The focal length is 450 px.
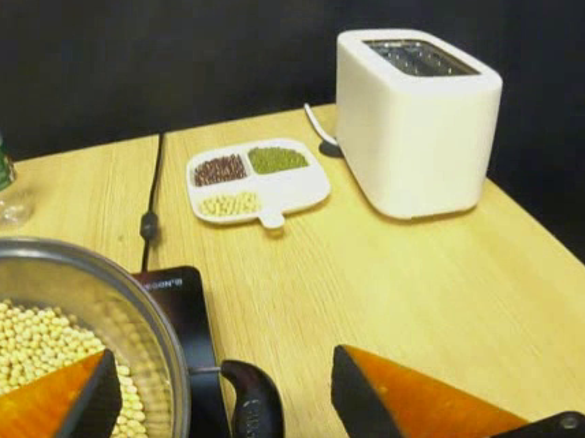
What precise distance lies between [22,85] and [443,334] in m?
0.66

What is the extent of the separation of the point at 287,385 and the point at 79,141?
56.3 centimetres

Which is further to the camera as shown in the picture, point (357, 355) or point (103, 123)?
point (103, 123)

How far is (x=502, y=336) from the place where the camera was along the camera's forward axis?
0.935 feet

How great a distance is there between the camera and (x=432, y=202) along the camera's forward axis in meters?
0.39

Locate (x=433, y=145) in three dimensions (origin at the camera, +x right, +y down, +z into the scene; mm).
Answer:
(121, -67, 350)

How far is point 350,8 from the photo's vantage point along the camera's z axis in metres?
0.59

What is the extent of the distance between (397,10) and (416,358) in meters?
0.59

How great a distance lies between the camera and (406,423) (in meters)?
0.10

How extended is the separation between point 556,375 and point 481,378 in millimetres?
61

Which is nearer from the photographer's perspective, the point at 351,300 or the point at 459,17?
the point at 351,300

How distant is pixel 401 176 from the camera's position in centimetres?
37.1

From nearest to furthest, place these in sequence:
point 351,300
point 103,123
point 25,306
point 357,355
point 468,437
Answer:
point 468,437, point 357,355, point 25,306, point 351,300, point 103,123

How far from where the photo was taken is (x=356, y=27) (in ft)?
2.03

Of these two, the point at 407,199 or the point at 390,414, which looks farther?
the point at 407,199

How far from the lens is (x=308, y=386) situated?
10.10 inches

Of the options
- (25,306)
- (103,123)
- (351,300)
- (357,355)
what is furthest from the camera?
(103,123)

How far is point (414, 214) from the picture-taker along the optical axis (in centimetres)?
39.2

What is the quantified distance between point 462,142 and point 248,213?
7.93 inches

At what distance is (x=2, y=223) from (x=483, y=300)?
1.490ft

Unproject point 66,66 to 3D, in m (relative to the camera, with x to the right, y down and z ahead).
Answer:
(-0.329, -0.253, 0.542)

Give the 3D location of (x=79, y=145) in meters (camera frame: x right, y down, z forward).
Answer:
(-0.339, -0.130, 0.631)

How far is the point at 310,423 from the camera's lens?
0.23m
